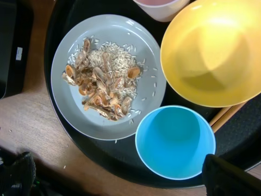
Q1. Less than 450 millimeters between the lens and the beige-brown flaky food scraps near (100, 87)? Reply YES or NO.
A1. YES.

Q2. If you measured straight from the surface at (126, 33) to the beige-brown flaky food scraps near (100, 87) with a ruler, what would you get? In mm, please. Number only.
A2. 89

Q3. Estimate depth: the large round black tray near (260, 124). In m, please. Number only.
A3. 0.234

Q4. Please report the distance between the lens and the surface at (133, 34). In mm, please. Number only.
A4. 259

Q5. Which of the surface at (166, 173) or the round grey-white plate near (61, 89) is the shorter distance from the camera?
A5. surface at (166, 173)

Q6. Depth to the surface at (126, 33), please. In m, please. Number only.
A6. 0.262

